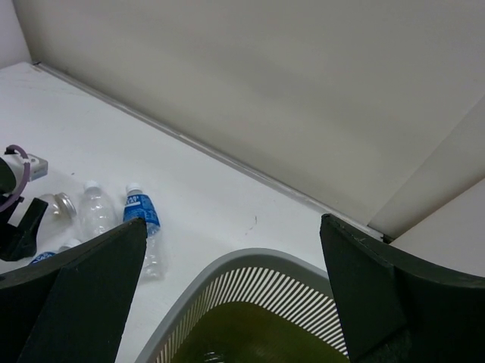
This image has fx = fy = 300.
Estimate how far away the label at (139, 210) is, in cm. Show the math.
Real size ≈ 7.1 cm
Edges: (126, 203), (158, 221)
Size in the image = √((158 − 126)² + (221 − 203)²) = 37 px
Distance = focal length × real size / size in the image = 300 × 7.1 / 37 = 57.6 cm
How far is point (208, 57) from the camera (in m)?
0.705
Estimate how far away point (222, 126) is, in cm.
80.9
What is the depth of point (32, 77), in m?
0.852
